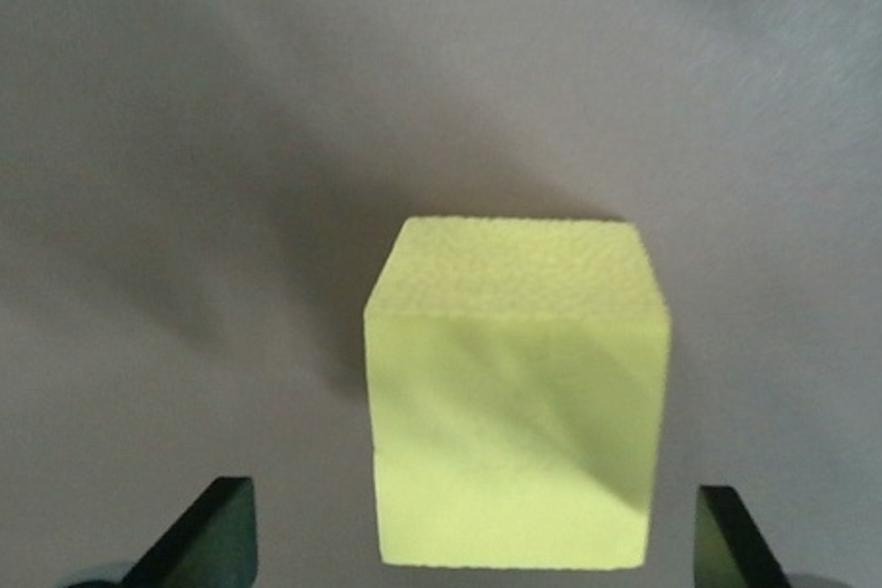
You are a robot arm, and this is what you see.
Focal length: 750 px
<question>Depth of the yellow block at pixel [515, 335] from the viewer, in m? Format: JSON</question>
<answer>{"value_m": 0.142}</answer>
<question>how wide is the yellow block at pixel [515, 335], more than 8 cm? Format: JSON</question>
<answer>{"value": false}</answer>
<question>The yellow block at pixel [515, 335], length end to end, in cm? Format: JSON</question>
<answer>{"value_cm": 8.1}</answer>
